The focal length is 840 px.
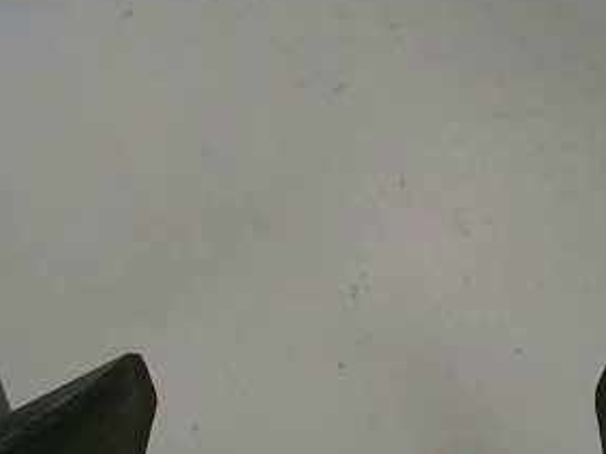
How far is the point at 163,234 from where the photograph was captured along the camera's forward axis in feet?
1.332

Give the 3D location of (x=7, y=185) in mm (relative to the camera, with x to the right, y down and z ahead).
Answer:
(-150, -20, 453)

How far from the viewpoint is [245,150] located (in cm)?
41.7

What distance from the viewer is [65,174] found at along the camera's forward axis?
1.459ft

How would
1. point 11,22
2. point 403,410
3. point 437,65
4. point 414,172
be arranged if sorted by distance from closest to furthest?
point 403,410
point 414,172
point 437,65
point 11,22

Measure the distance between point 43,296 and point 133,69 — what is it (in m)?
0.134

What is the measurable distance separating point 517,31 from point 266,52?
128mm

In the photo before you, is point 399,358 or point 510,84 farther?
point 510,84

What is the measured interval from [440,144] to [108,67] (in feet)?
0.640

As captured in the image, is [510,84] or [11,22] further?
[11,22]

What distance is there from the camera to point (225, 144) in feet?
1.387

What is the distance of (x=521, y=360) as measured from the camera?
0.322 meters

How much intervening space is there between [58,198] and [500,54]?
22.9 centimetres

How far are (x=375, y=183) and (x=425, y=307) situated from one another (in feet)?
0.223

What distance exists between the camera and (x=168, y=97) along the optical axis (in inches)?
17.71

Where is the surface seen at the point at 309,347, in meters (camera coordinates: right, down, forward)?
(0.003, 0.051, 0.353)

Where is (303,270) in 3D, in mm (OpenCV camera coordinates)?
(1, 20, 373)

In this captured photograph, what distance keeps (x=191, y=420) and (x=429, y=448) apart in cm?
10.2

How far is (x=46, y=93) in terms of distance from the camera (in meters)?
0.479

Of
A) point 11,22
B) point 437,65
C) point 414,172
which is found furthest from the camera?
point 11,22

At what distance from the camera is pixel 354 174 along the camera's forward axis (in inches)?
15.39

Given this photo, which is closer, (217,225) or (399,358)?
(399,358)

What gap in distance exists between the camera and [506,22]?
40.8cm
